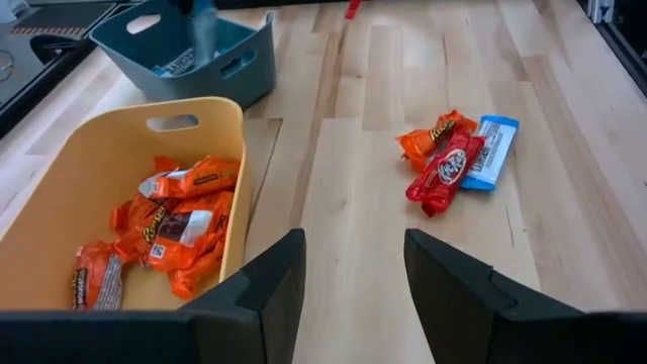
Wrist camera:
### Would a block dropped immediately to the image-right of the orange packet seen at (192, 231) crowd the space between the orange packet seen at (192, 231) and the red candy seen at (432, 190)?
Yes.

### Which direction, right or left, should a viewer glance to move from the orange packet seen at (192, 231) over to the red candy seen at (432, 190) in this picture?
Right.

